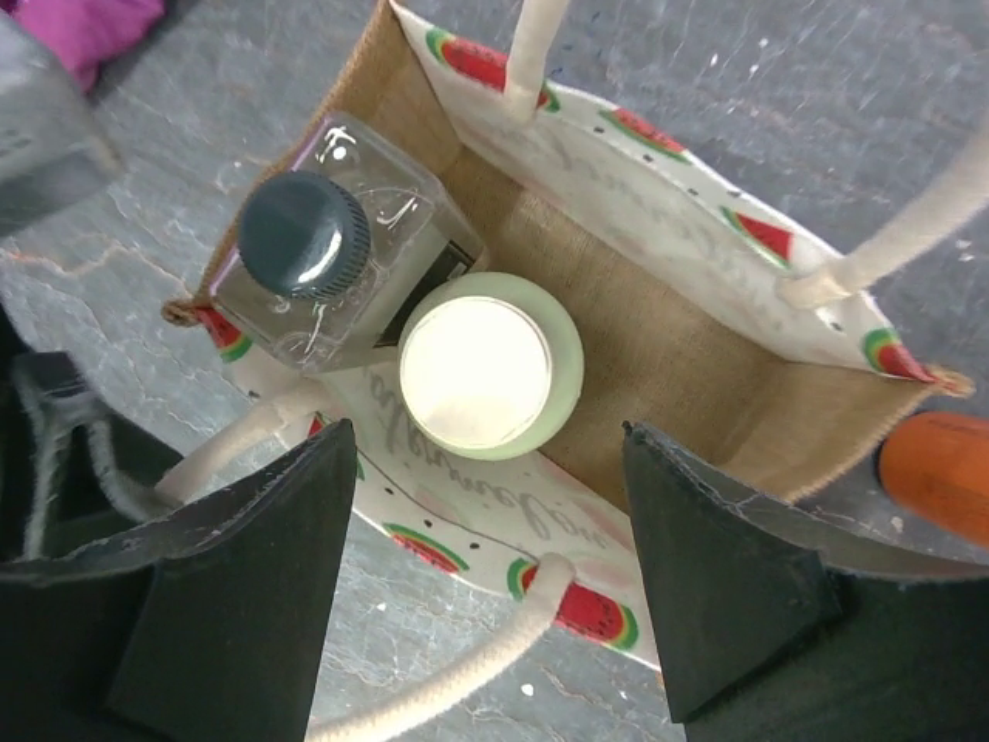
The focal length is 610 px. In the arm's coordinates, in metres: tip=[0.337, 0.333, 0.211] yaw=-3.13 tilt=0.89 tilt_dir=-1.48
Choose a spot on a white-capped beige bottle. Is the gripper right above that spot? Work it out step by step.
White-capped beige bottle: at (489, 351)
Where the gripper would land: (498, 428)
Offset right in the image ≈ -0.003 m
Offset up in the image ≈ 0.023 m
Image right, in the arm's axes = (cos(yaw), sin(yaw)) = (cos(-3.13), sin(-3.13)) = (-1.000, -0.012)
Image up, in the arm's axes = (-sin(yaw), cos(yaw)) = (0.012, -1.000)
Move = offset right × image right + offset up × image up = -0.003 × (-1.000, -0.012) + 0.023 × (0.012, -1.000) = (0.003, -0.023) m
New position = tip + move = (0.337, 0.333) + (0.003, -0.023) = (0.340, 0.310) m
Length of the move = √(0.003² + (-0.023)²) = 0.023 m
Lined up (within 0.02 m)? 0.023 ≥ 0.02, so no
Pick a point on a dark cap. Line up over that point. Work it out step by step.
Dark cap: at (303, 231)
Where the gripper would land: (498, 428)
Offset right in the image ≈ -0.051 m
Offset up in the image ≈ 0.056 m
Image right, in the arm's axes = (cos(yaw), sin(yaw)) = (cos(-3.13), sin(-3.13)) = (-1.000, -0.012)
Image up, in the arm's axes = (-sin(yaw), cos(yaw)) = (0.012, -1.000)
Move = offset right × image right + offset up × image up = -0.051 × (-1.000, -0.012) + 0.056 × (0.012, -1.000) = (0.052, -0.055) m
New position = tip + move = (0.337, 0.333) + (0.052, -0.055) = (0.389, 0.278) m
Length of the move = √(0.052² + (-0.055)²) = 0.076 m
Lined up before moving (within 0.02 m)? 0.076 ≥ 0.02, so no
